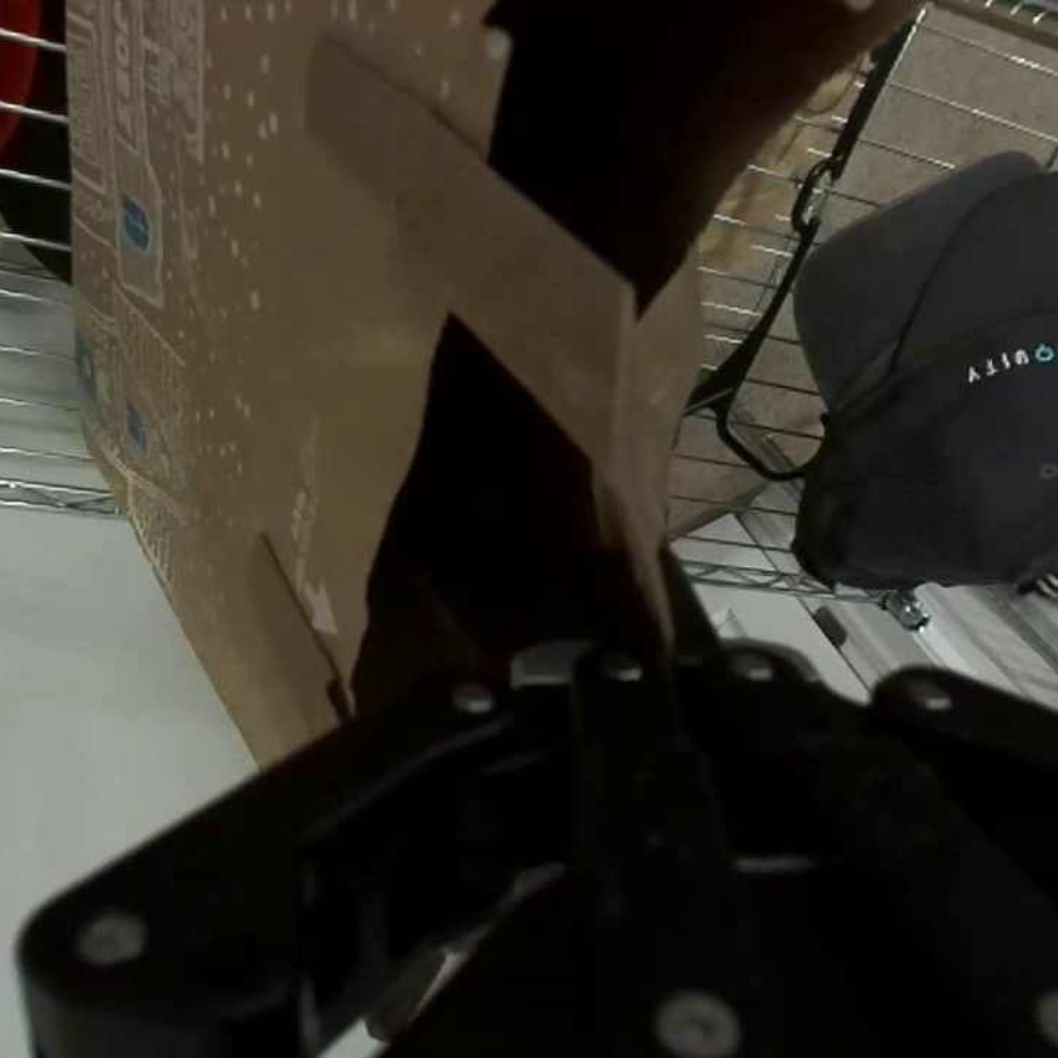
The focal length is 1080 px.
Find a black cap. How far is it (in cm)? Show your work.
Position in the image: (991, 306)
Endpoints: (1004, 581), (1007, 154)
Size in pixels = √((1007 − 1004)² + (581 − 154)²) = 427 px
Real size ≈ 21.7 cm
Distance from the camera = focal length × real size ÷ size in pixels = 1080 × 21.7 ÷ 427 = 54.9 cm
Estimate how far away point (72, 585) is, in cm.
59.2
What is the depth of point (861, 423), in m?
0.58
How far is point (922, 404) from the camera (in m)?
0.56
